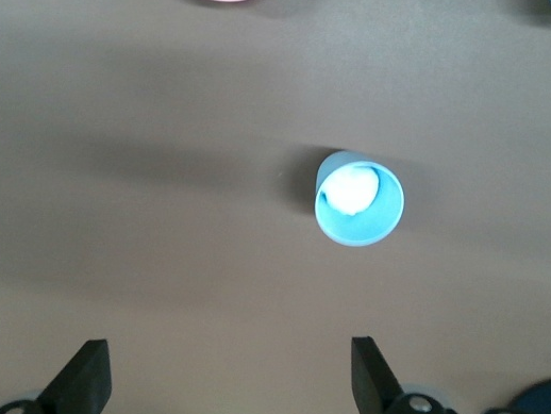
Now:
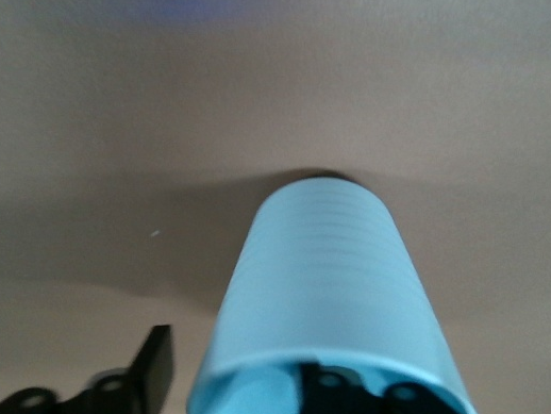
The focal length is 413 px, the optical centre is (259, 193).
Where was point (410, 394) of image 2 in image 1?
on the gripper
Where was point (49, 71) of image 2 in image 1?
[266, 100]
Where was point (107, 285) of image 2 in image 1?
[256, 195]
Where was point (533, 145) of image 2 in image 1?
[435, 149]
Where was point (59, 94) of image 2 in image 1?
[267, 108]
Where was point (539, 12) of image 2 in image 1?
[434, 102]
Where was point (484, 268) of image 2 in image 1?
[418, 203]
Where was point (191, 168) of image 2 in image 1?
[308, 143]
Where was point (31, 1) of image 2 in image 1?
[269, 76]
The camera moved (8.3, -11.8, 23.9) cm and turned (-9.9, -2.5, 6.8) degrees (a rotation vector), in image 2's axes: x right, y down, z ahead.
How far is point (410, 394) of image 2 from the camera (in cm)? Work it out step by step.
In image 1: it moves with the camera, so can't triangulate
Depth by eye ≈ 10.4 cm
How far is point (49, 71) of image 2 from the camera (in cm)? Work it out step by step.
In image 1: (266, 100)
Lens distortion: small
With the camera's turn undone = (266, 100) rotated by (9.9, 2.5, -6.8) degrees = (269, 20)
Parallax in x = 269 − 49 = 220 px
Pixels from centre = 269 − 259 = 10 px
Depth = (focal length × move right − pixels from centre × move ahead) ÷ parallax = (413 × 8.3 − 10 × 23.9) ÷ 220 = (3427.9 − 239) ÷ 220 = 3188.9 ÷ 220 = 14.5 cm
